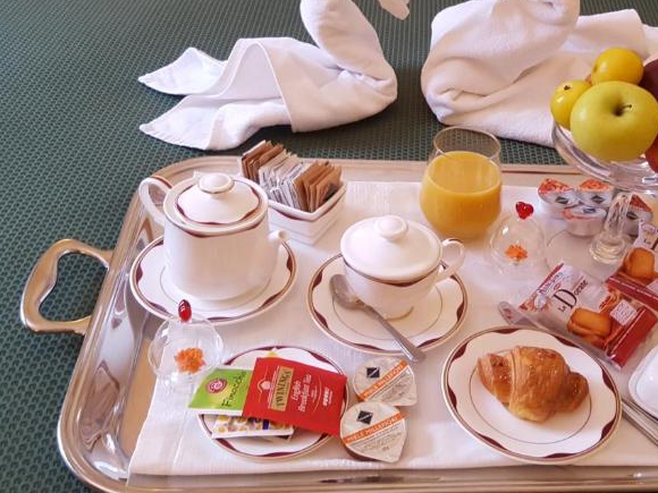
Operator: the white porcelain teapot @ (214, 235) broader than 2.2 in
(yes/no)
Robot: yes
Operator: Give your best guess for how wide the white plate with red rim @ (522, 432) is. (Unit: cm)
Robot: 15 cm
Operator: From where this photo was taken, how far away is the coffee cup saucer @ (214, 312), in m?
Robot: 0.89 m
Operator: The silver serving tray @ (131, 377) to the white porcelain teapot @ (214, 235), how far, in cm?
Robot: 14 cm
